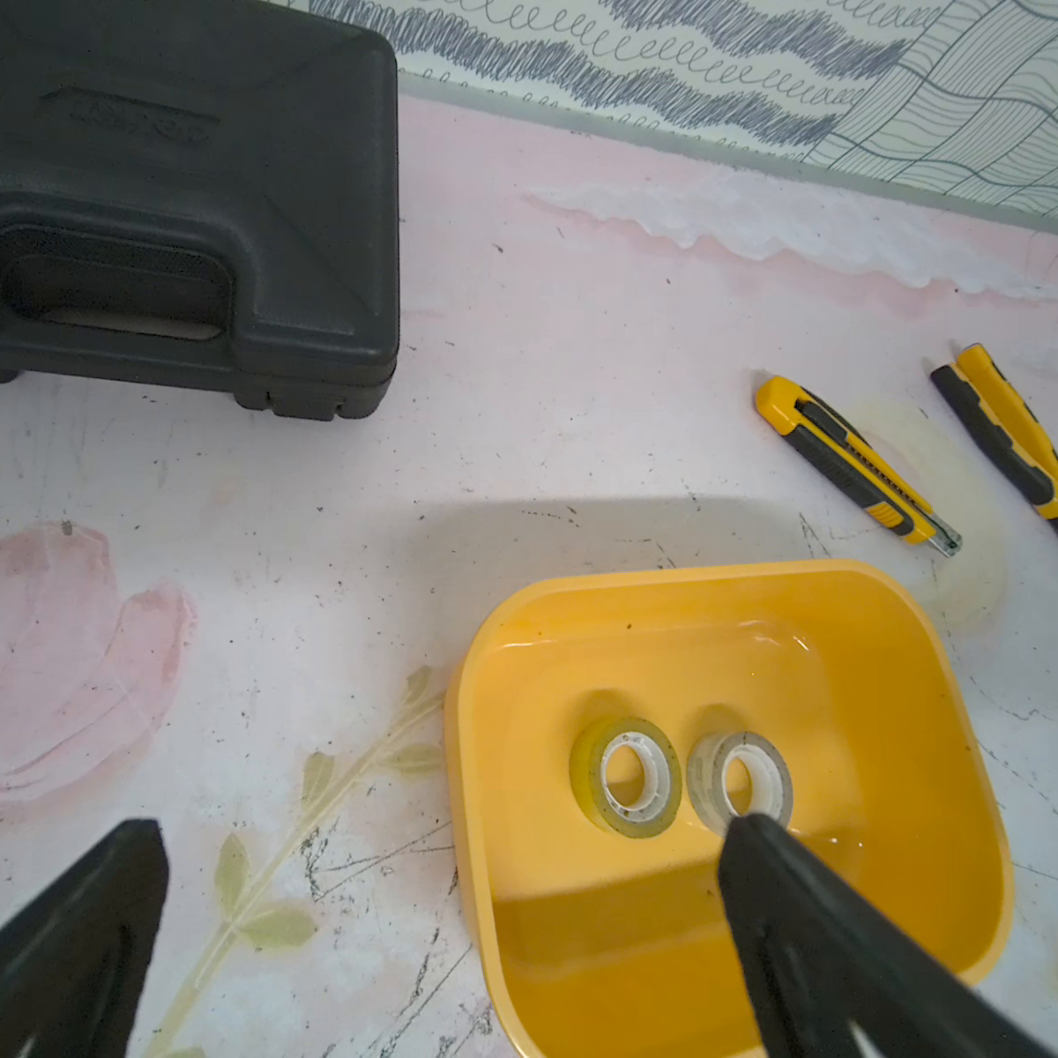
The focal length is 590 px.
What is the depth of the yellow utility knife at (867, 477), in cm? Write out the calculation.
Physical size ≈ 15.7 cm
Edges: (764, 384), (952, 554)
Apparent size = √((952 − 764)² + (554 − 384)²) = 253 px
Depth = focal length × physical size ÷ apparent size = 590 × 15.7 ÷ 253 = 36.6 cm
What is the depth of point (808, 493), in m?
0.37
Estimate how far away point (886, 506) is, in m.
0.37
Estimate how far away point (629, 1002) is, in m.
0.24
